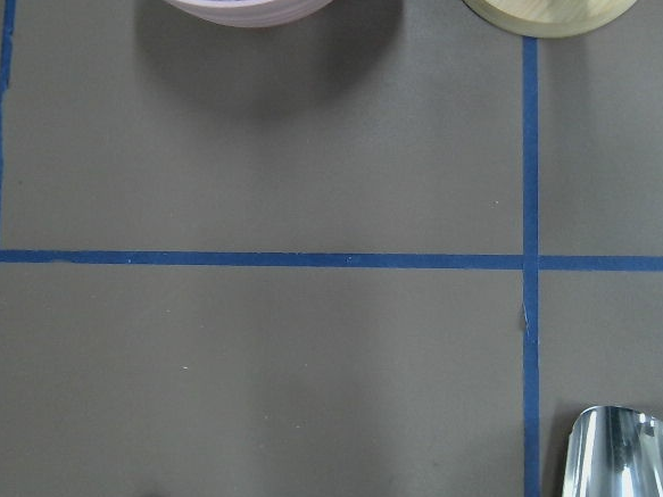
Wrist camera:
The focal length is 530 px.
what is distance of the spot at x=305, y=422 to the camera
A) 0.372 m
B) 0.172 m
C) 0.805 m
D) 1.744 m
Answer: A) 0.372 m
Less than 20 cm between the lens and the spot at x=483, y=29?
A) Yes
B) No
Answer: B) No
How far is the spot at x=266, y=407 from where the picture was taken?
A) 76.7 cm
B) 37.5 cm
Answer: B) 37.5 cm
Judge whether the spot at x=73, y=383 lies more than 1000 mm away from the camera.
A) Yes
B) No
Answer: B) No
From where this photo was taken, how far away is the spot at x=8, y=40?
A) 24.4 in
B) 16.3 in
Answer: B) 16.3 in
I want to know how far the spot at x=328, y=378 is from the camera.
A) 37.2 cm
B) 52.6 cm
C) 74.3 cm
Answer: A) 37.2 cm
